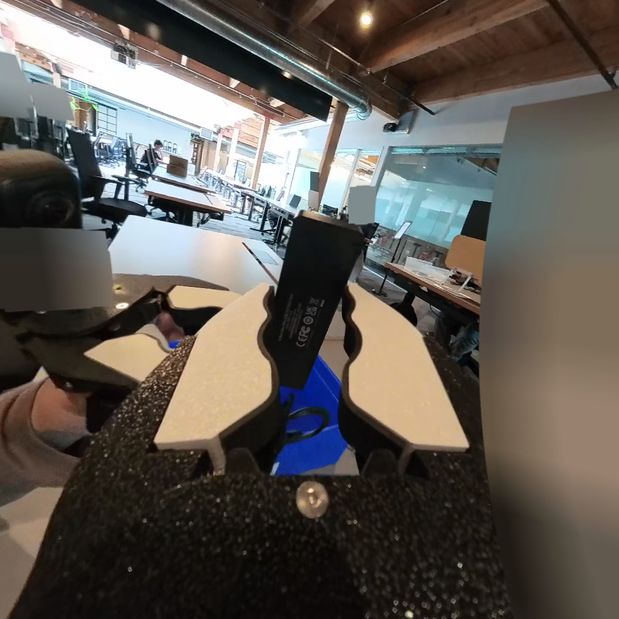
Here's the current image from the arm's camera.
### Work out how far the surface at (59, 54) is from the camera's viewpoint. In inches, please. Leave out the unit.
185.8

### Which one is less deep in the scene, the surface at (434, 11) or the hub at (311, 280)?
hub at (311, 280)

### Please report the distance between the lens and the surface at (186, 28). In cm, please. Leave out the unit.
375.4

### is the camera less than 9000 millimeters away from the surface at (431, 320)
yep

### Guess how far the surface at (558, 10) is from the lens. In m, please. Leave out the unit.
2.126

